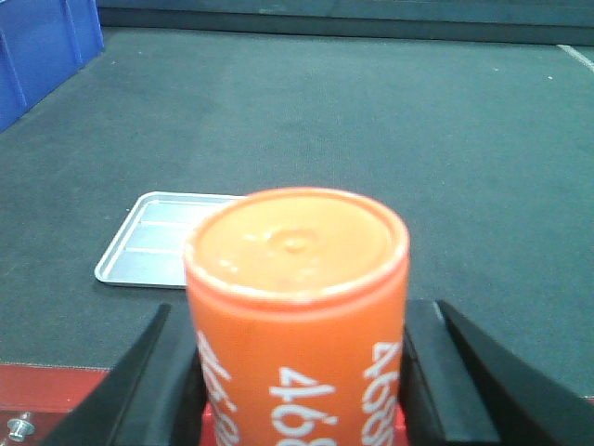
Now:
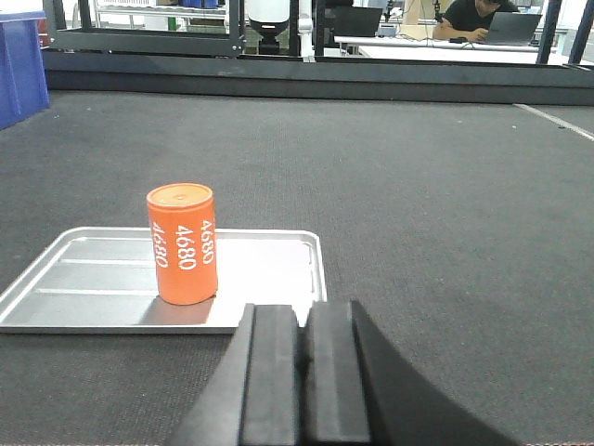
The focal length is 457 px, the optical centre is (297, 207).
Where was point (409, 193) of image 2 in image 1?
[432, 159]
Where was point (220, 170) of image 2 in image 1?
[263, 129]
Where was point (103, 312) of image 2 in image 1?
[180, 271]
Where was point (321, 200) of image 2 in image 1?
[351, 165]
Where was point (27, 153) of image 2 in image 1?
[95, 108]
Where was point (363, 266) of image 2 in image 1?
hidden
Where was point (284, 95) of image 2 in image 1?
[323, 33]
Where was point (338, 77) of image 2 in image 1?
[378, 15]
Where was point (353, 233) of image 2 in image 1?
hidden
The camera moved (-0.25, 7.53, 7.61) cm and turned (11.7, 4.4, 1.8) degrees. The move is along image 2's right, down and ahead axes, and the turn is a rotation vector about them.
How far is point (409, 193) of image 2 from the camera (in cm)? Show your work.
Same point in image 1: (432, 159)
Lens distortion: small
Corrected for the turn = (432, 159) rotated by (-11.7, -4.4, -1.8) degrees = (394, 249)
Parallax in y = 249 - 193 = 56 px
Pixels from centre = 249 - 207 = 42 px
Depth = (focal length * move down - pixels from centre * move ahead) / parallax = (457 * 7.53 - 42 * 7.61) / 56 = (3441.21 - 319.62) / 56 = 3121.59 / 56 = 55.7 cm
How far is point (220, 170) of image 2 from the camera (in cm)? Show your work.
Same point in image 1: (263, 129)
Lens distortion: small
Corrected for the turn = (263, 129) rotated by (-11.7, -4.4, -1.8) degrees = (227, 224)
Parallax in y = 224 - 170 = 54 px
Pixels from centre = 224 - 207 = 17 px
Depth = (focal length * move down - pixels from centre * move ahead) / parallax = (457 * 7.53 - 17 * 7.61) / 54 = (3441.21 - 129.37) / 54 = 3311.84 / 54 = 61.3 cm
